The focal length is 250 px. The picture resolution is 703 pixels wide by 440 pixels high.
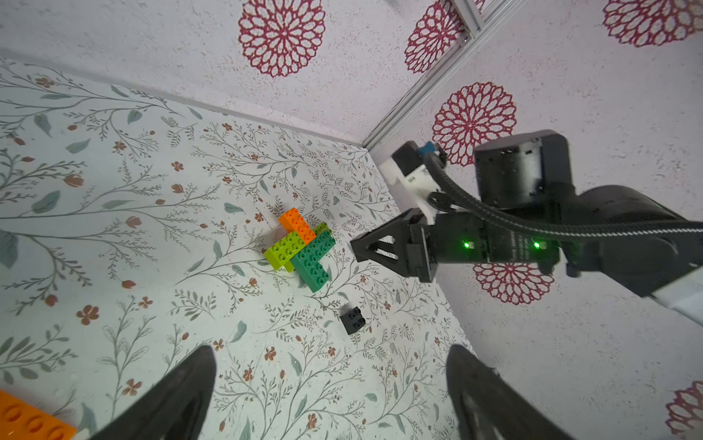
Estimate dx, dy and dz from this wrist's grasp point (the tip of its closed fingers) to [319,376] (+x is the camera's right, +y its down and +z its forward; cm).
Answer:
(-2.1, 16.5, 26.1)

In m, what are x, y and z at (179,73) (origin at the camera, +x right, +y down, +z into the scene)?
(-0.285, -0.250, 0.454)

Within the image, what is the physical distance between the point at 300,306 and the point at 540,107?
2.310 ft

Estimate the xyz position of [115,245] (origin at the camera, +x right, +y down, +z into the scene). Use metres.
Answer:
(-0.253, 0.030, 0.284)

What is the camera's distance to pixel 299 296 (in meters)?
0.399

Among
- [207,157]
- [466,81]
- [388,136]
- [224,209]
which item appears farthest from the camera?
[388,136]

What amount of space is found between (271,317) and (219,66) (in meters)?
0.457

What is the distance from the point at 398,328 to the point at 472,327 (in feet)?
1.126

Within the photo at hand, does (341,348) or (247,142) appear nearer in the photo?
(341,348)

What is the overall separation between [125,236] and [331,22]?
1.690 feet

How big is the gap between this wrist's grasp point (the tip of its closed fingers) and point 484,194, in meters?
0.220

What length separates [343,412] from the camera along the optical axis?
0.352 m

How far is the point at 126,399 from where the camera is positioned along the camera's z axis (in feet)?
0.757

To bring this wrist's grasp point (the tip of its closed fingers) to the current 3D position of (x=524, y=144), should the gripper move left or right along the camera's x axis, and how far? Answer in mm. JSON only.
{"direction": "right", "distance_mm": 163}

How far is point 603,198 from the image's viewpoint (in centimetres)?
20.4

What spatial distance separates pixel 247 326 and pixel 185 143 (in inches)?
11.69

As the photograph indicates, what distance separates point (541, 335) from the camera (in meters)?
0.607

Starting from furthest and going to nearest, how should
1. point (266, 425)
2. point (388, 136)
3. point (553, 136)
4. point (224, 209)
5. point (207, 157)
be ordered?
point (388, 136) → point (207, 157) → point (224, 209) → point (266, 425) → point (553, 136)

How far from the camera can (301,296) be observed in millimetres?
402

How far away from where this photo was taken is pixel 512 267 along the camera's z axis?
2.105ft

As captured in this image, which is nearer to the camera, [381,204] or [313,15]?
[313,15]

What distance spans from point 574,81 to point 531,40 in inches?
5.52

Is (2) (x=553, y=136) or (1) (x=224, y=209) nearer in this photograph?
(2) (x=553, y=136)

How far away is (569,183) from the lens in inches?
8.21

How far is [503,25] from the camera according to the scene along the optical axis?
63.2cm

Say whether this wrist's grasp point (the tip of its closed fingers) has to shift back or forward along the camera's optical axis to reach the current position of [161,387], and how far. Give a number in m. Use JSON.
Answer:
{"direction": "back", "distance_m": 0.023}

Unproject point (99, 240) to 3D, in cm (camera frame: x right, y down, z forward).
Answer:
(-26.5, 2.4, 27.6)
